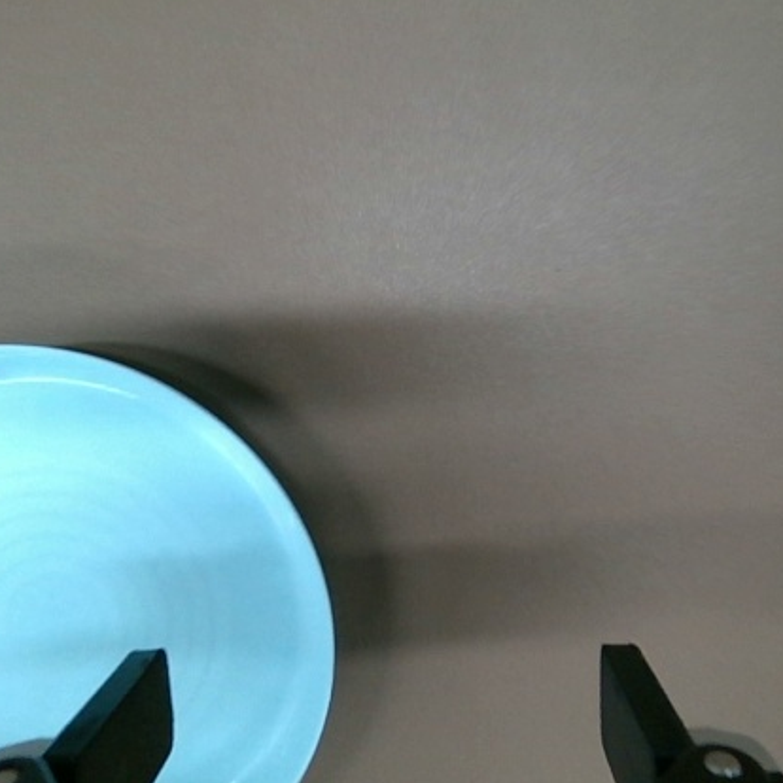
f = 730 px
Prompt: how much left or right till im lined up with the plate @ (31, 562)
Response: 116 mm to the left, more or less.

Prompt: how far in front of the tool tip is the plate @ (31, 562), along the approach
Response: 67 mm along the approach axis.

